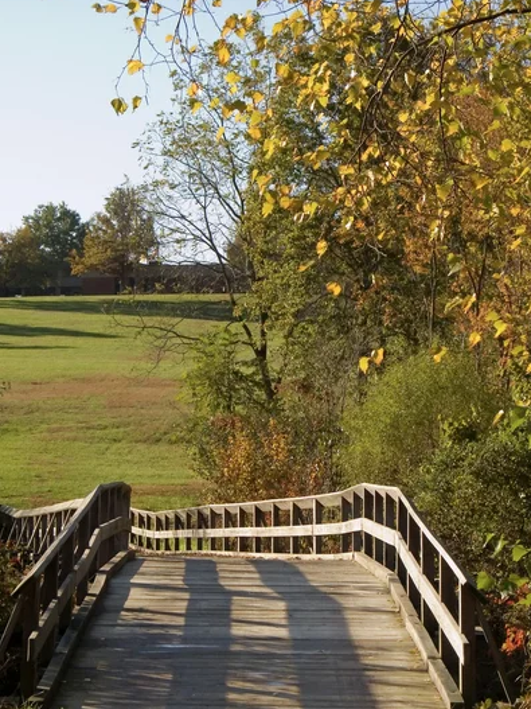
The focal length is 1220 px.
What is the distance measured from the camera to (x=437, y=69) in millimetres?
8232

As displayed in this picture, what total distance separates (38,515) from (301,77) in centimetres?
1409

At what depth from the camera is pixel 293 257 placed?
32.4 metres

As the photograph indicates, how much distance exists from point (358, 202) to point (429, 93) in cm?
116

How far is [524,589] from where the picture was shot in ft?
34.0

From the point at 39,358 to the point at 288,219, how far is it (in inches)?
1774

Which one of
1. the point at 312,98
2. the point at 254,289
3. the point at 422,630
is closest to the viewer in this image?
the point at 312,98

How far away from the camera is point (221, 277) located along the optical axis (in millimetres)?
38595

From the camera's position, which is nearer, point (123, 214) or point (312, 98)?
point (312, 98)

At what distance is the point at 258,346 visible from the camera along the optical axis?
37414 millimetres

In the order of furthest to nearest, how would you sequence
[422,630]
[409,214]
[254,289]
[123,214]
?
[123,214]
[254,289]
[409,214]
[422,630]

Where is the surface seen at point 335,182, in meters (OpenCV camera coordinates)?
(1.73, -4.25, 30.17)

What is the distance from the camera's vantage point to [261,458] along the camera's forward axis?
26610 mm

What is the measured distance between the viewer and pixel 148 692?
818 centimetres

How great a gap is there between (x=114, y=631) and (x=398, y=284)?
21833 mm

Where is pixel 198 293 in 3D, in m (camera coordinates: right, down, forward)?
(-2.13, -1.91, 38.55)

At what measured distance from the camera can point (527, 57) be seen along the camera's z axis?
15.7 m

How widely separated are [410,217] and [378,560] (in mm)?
9526

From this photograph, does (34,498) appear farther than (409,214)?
Yes

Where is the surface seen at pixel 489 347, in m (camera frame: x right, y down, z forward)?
(4.33, -0.13, 23.50)

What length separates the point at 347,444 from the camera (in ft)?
80.3

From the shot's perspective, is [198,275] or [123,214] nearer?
[198,275]

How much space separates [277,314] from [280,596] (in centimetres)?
2265
